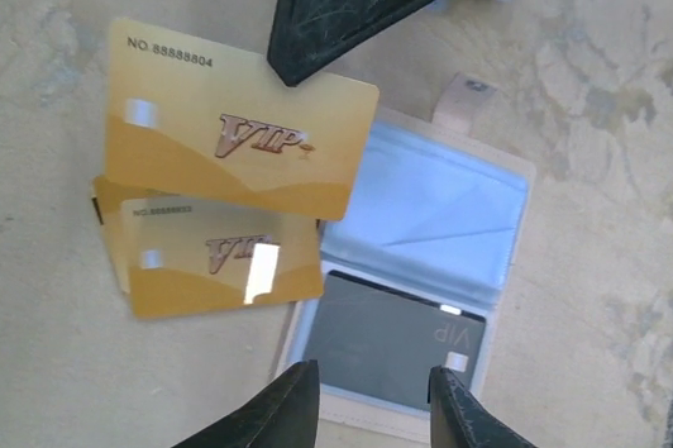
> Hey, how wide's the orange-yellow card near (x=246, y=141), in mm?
51
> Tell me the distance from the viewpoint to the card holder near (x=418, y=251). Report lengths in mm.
276
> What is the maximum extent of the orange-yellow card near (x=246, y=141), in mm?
83
